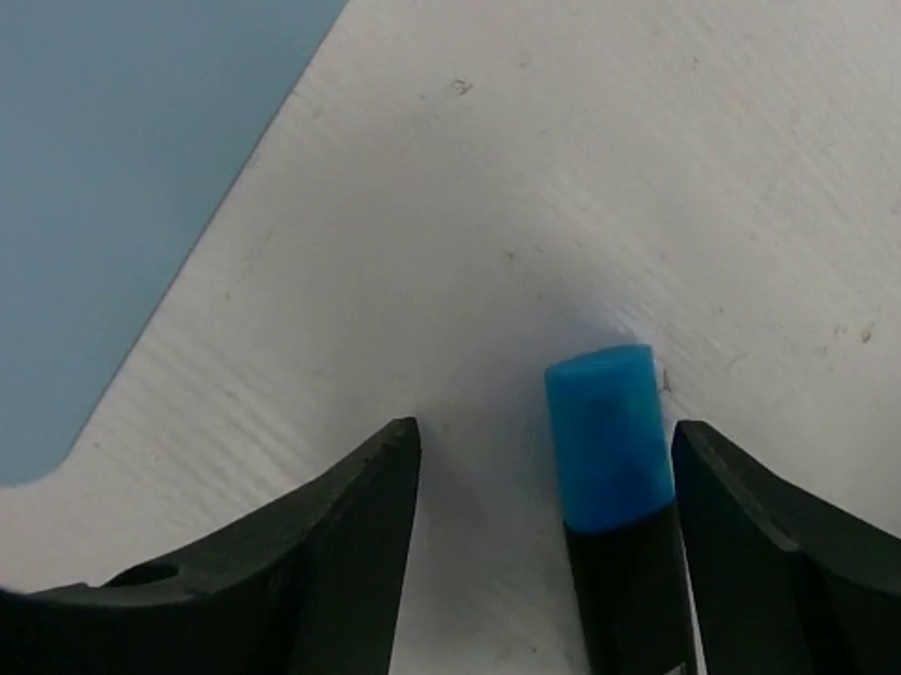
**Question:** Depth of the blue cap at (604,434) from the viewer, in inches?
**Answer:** 5.6 in

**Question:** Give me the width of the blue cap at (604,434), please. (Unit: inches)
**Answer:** 0.9 in

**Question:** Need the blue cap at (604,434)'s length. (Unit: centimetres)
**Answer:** 3.4 cm

